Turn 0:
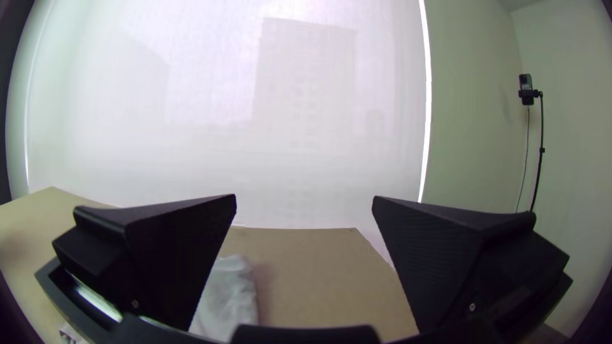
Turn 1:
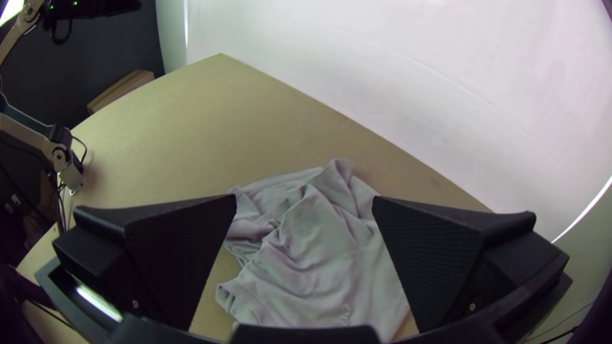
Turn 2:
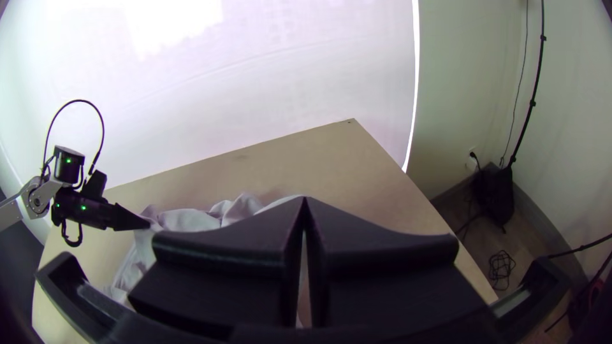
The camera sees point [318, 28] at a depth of 478 millimetres.
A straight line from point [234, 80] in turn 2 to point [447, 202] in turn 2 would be 1423 millimetres long.
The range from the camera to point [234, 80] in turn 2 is 487 millimetres.
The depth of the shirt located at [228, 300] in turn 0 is 249 millimetres.
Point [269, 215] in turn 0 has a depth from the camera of 588 millimetres.
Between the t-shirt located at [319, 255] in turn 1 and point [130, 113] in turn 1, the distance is 634 millimetres.
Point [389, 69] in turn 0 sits 637 millimetres from the camera.
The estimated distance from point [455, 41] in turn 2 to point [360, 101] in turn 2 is 460 millimetres.
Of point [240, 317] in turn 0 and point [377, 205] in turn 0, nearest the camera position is point [377, 205] in turn 0.
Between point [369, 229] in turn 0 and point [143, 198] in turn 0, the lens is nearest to point [143, 198] in turn 0.
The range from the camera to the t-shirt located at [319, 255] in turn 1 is 320 millimetres.
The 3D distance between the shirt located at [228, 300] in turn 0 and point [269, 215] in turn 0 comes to 340 millimetres.
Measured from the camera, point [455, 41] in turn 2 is 590 millimetres away.
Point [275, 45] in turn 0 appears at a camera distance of 568 millimetres.
